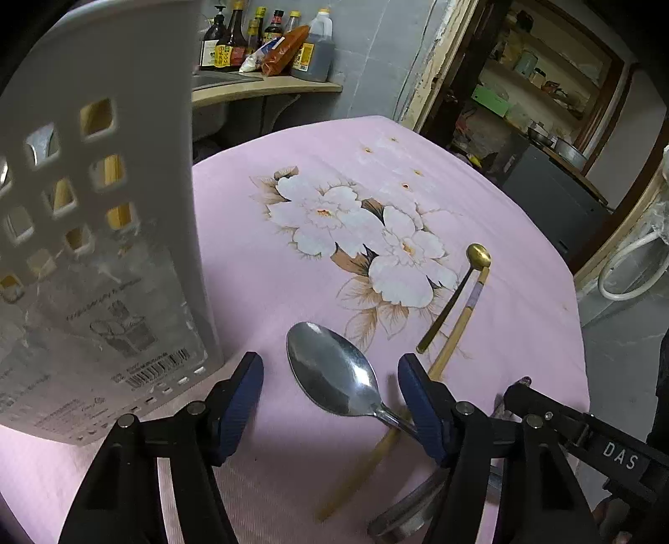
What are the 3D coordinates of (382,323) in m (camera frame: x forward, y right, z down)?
(0.153, 0.031, 0.019)

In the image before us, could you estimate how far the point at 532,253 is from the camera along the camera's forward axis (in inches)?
10.61

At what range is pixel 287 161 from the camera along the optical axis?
234mm

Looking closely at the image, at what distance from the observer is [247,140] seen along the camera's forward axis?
2.427ft

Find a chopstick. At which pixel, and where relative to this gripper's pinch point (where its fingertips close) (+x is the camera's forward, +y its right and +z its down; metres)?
(456, 331), offset (0.033, 0.088, -0.007)

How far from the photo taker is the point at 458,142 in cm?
145.7

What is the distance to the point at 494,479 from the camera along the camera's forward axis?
102mm

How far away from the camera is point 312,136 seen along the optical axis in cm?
26.8

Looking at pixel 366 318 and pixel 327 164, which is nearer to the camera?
pixel 366 318

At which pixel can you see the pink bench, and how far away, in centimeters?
[293, 176], 22.1 centimeters

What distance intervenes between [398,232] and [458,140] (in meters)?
1.823

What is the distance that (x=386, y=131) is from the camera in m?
0.319

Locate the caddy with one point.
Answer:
(96, 251)

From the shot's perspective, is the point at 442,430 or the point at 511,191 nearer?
the point at 442,430

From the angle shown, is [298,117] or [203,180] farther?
[298,117]

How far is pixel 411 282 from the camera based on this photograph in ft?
0.586

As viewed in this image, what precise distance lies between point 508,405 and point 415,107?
71.8 cm

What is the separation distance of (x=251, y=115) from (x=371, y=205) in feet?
2.370

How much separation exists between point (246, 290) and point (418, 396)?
10.6 cm

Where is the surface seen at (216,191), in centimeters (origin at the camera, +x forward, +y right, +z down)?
(18.6, -9.4, -8.3)
